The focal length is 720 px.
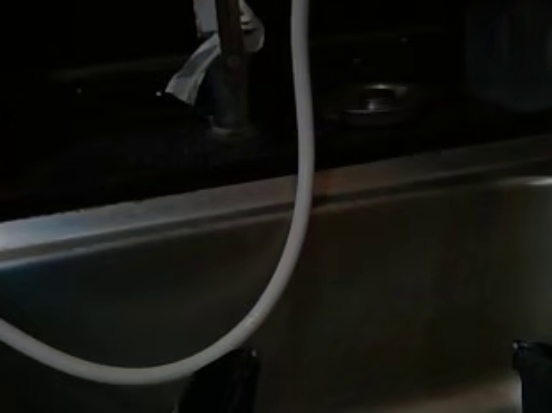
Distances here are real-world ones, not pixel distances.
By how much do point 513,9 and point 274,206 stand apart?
0.205 m

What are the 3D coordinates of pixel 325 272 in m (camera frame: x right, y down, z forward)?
(0.032, 0.042, 0.461)

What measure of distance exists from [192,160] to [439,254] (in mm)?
172

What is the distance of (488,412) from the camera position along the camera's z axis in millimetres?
493

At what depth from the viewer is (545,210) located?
0.464m

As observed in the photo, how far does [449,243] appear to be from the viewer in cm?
47.0

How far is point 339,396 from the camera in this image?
1.595 ft

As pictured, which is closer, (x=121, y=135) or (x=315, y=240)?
(x=315, y=240)

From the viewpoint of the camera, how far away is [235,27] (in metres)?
0.421

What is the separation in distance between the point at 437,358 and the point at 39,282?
0.869 feet

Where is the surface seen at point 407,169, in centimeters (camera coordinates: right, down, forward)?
(8.6, -2.4, 46.8)

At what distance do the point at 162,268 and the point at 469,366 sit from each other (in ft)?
0.732

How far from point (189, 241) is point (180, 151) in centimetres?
6.8

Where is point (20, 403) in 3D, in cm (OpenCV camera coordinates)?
(-15.5, 12.0, 44.0)

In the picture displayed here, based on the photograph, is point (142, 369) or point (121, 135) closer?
point (142, 369)

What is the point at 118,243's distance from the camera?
0.442 metres

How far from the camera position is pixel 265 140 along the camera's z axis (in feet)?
1.574

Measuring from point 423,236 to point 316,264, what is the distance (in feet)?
0.238

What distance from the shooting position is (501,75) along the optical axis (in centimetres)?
49.5

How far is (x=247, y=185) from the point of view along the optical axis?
0.461 metres
